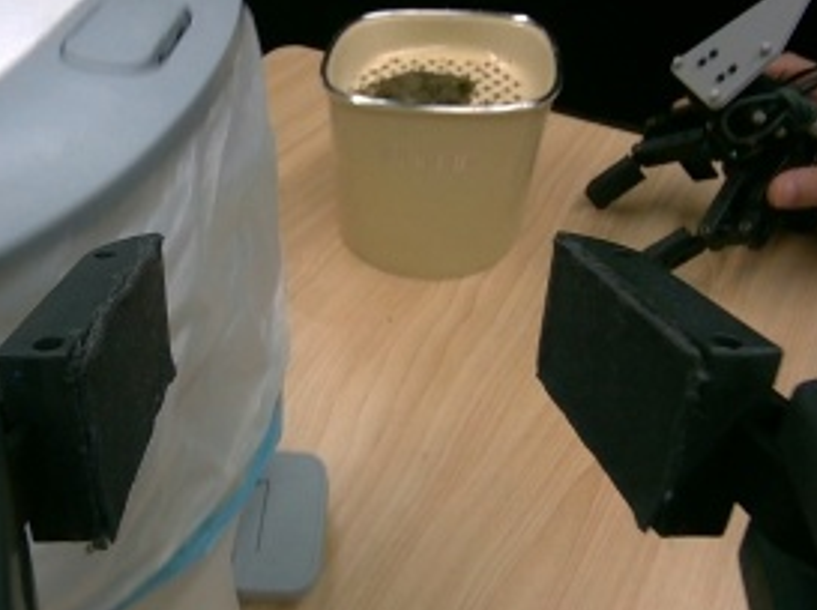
1. How wide is the beige container near [435, 159] where the fingers would close on it, in cm? Reply in plain English.
The span of the beige container near [435, 159] from edge to edge is 12.0 cm.
2. I'd like the real length of the beige container near [435, 159], please. [cm] Reply in plain English.
The longest visible dimension of the beige container near [435, 159] is 18.8 cm.
3. I'd like the distance from the camera to the beige container near [435, 159]. [cm] Reply in plain English.
The image puts the beige container near [435, 159] at a depth of 38.0 cm.
